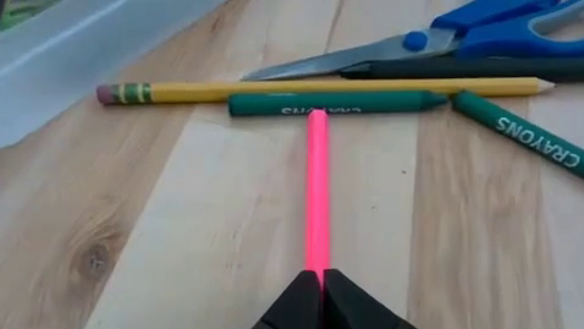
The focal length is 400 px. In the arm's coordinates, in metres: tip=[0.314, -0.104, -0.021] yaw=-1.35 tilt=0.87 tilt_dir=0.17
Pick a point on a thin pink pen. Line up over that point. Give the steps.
Thin pink pen: at (317, 215)
Spot straight below the gripper: (323, 290)
Error right in the picture ≈ -0.002 m
Error up in the picture ≈ 0.018 m
Picture right, in the arm's axes = (cos(yaw), sin(yaw)) = (cos(-1.35), sin(-1.35)) = (0.219, -0.976)
Picture up, in the arm's axes = (-sin(yaw), cos(yaw)) = (0.976, 0.219)
Move = error right × picture right + error up × picture up = -0.002 × (0.219, -0.976) + 0.018 × (0.976, 0.219) = (0.017, 0.006) m
Goal = tip + move = (0.314, -0.104) + (0.017, 0.006) = (0.331, -0.098) m
Distance to move = √(0.017² + 0.006²) = 0.018 m
Lined up before moving (within 0.02 m)? 0.018 < 0.02, so yes
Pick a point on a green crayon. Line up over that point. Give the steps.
Green crayon: at (358, 102)
Spot straight below the gripper: (323, 290)
Error right in the picture ≈ 0.013 m
Error up in the picture ≈ 0.061 m
Picture right, in the arm's axes = (cos(yaw), sin(yaw)) = (cos(-1.35), sin(-1.35)) = (0.219, -0.976)
Picture up, in the arm's axes = (-sin(yaw), cos(yaw)) = (0.976, 0.219)
Move = error right × picture right + error up × picture up = 0.013 × (0.219, -0.976) + 0.061 × (0.976, 0.219) = (0.062, 0.001) m
Goal = tip + move = (0.314, -0.104) + (0.062, 0.001) = (0.376, -0.103) m
Distance to move = √(0.062² + 0.001²) = 0.062 m
Lined up before moving (within 0.02 m)? 0.062 ≥ 0.02, so no
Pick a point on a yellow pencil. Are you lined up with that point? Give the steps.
Yellow pencil: at (127, 93)
Spot straight below the gripper: (323, 290)
Error right in the picture ≈ -0.063 m
Error up in the picture ≈ 0.063 m
Picture right, in the arm's axes = (cos(yaw), sin(yaw)) = (cos(-1.35), sin(-1.35)) = (0.219, -0.976)
Picture up, in the arm's axes = (-sin(yaw), cos(yaw)) = (0.976, 0.219)
Move = error right × picture right + error up × picture up = -0.063 × (0.219, -0.976) + 0.063 × (0.976, 0.219) = (0.048, 0.075) m
Goal = tip + move = (0.314, -0.104) + (0.048, 0.075) = (0.362, -0.029) m
Distance to move = √(0.048² + 0.075²) = 0.089 m
Lined up (within 0.02 m)? 0.089 ≥ 0.02, so no
